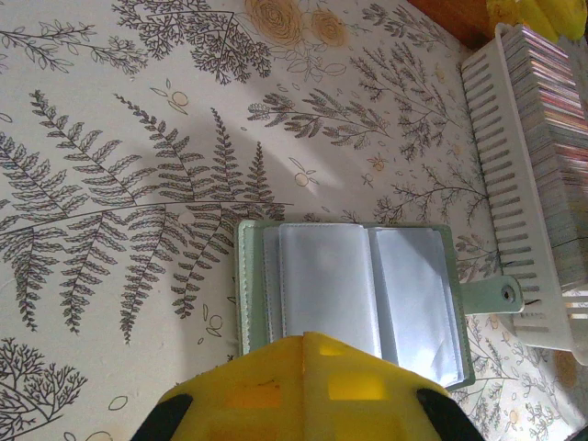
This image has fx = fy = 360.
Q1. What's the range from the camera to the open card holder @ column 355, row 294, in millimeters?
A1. Around 178 mm.

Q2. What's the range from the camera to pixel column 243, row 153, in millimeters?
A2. Around 181 mm.

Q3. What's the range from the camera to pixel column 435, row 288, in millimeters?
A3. Around 222 mm.

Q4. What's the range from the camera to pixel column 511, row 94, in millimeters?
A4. Around 276 mm.

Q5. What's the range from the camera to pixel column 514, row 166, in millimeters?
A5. Around 273 mm.

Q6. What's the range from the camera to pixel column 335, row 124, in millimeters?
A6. Around 222 mm.

